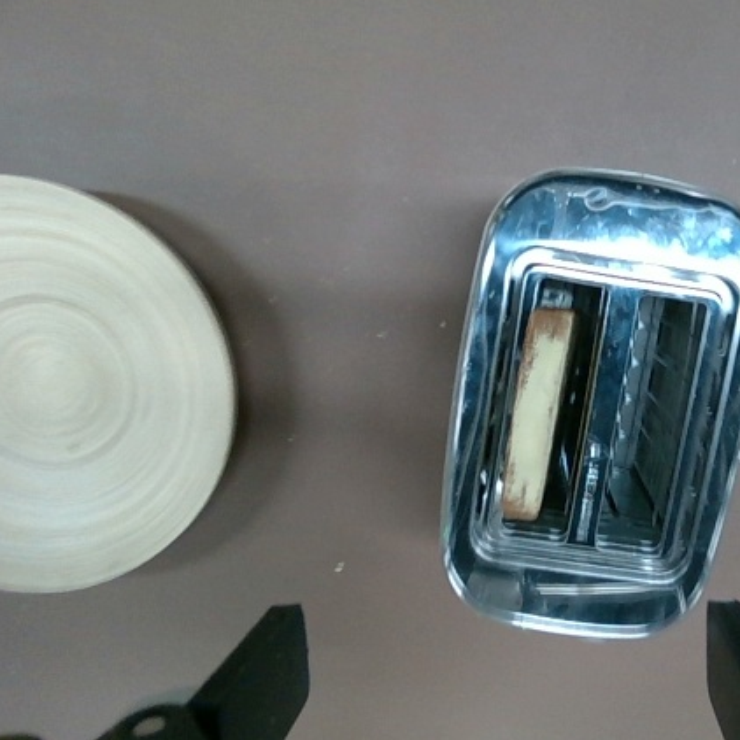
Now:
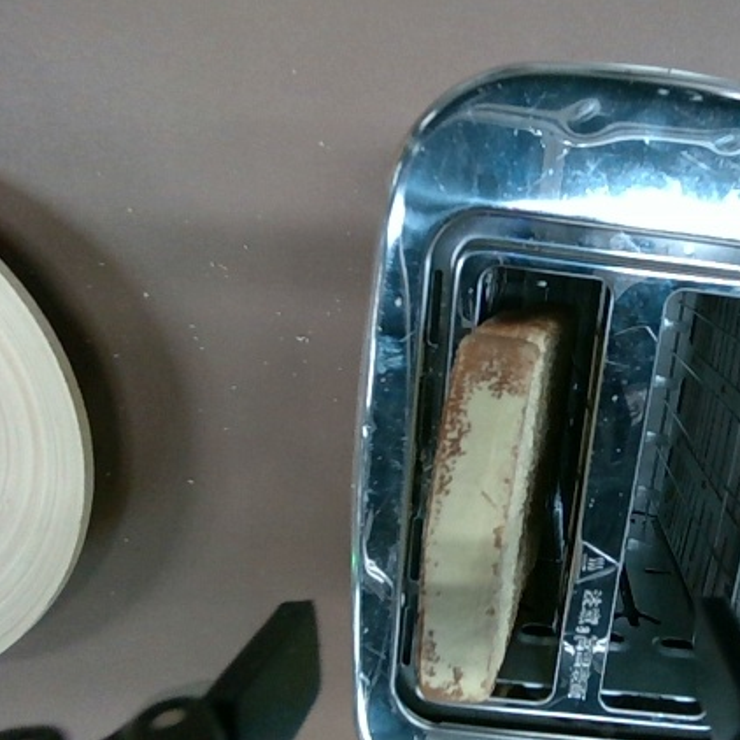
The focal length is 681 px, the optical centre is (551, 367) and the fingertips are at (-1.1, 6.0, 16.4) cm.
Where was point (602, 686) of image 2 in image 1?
[597, 533]
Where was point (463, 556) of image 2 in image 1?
[532, 420]
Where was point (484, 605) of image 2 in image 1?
[541, 448]
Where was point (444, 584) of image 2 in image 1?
[520, 435]
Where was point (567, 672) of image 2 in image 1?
[576, 521]
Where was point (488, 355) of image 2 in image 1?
[545, 321]
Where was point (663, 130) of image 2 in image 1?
[639, 207]
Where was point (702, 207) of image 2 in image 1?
[659, 249]
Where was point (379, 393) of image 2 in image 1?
[475, 347]
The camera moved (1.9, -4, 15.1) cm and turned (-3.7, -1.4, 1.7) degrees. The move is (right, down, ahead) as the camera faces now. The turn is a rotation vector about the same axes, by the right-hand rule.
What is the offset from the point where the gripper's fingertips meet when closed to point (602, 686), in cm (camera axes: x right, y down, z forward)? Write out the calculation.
Match in image 1: (597, 533)
Lens distortion: small
Corrected for the turn = (597, 533) rotated by (3.7, 1.4, -1.7) degrees = (617, 486)
Parallax in y = 486 - 686 = -200 px
Pixels from centre = 486 - 367 = 119 px
Depth = (focal length * move down - pixels from centre * move ahead) / parallax = (681 * (-4) - 119 * 15.1) / (-200) = (-2724 - 1796.9) / (-200) = -4520.9 / (-200) = 22.6 cm
Right of the camera = (x - centre x) * depth / focal length = (602 - 551) * 22.6 / 681 = 1.7 cm
Down from the camera = (y - centre y) * depth / focal length = (686 - 367) * 22.6 / 681 = 10.6 cm
Offset = (right, down, depth) - fingertips = (1.7, 10.6, 22.6) - (-1.1, 6.0, 16.4) = (2.8, 4.6, 6.2) cm
Is that point where the fingertips would close? no
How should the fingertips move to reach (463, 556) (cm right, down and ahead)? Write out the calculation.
Match in image 1: (532, 420)
Lens distortion: small
Corrected for the turn = (532, 420) rotated by (3.7, 1.4, -1.7) degrees = (550, 376)
Parallax in y = 376 - 556 = -180 px
Pixels from centre = 376 - 367 = 9 px
Depth = (focal length * move down - pixels from centre * move ahead) / parallax = (681 * (-4) - 9 * 15.1) / (-180) = (-2724 - 135.9) / (-180) = -2859.9 / (-180) = 15.9 cm
Right of the camera = (x - centre x) * depth / focal length = (463 - 551) * 15.9 / 681 = -2.1 cm
Down from the camera = (y - centre y) * depth / focal length = (556 - 367) * 15.9 / 681 = 4.4 cm
Offset = (right, down, depth) - fingertips = (-2.1, 4.4, 15.9) - (-1.1, 6.0, 16.4) = (-1.0, -1.6, -0.5) cm
Is that point where the fingertips would close? maybe
